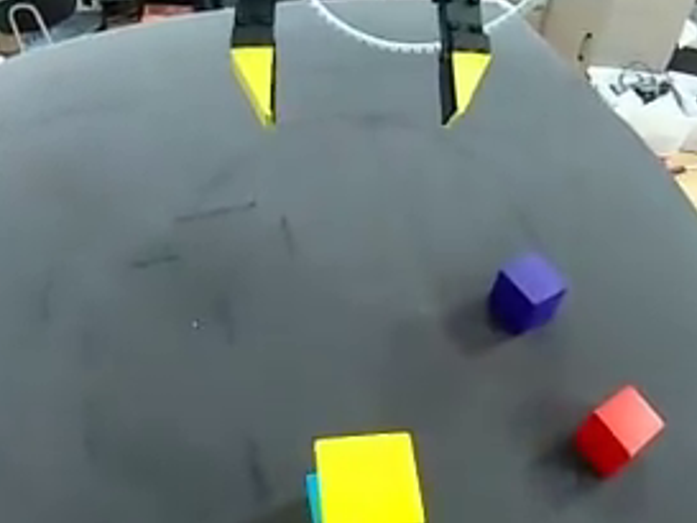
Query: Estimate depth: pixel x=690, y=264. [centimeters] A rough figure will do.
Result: Seen from the camera, pixel x=690, y=264 lies at a depth of 35 cm.
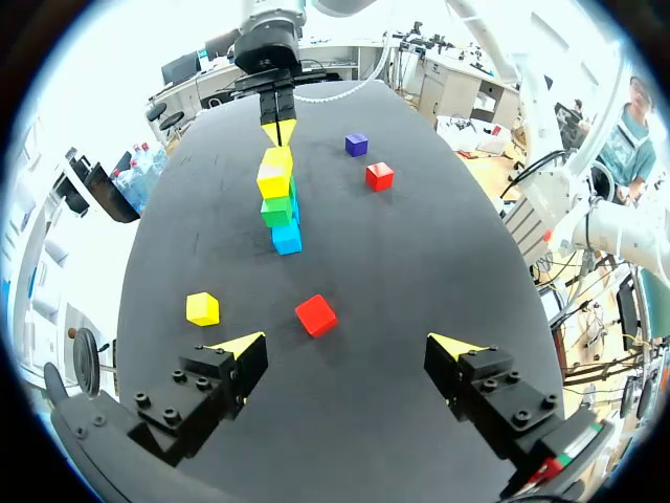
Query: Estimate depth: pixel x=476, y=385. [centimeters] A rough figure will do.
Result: Seen from the camera, pixel x=476, y=385 lies at a depth of 6 cm.
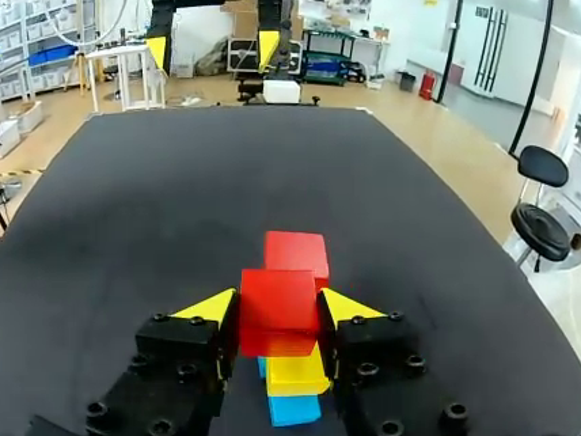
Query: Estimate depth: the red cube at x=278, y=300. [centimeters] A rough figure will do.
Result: Seen from the camera, the red cube at x=278, y=300 lies at a depth of 10 cm.
